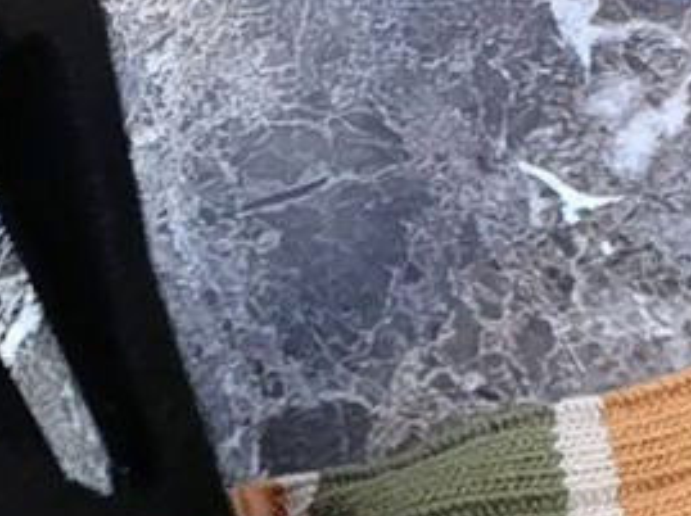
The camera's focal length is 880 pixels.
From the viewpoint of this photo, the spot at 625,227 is 11.6cm away.
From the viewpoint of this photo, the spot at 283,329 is 13.5cm away.
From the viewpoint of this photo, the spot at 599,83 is 13.2cm away.
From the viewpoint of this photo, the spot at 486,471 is 9.6cm away.
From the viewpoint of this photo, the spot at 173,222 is 16.3cm away.
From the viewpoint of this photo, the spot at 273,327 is 13.6cm away.
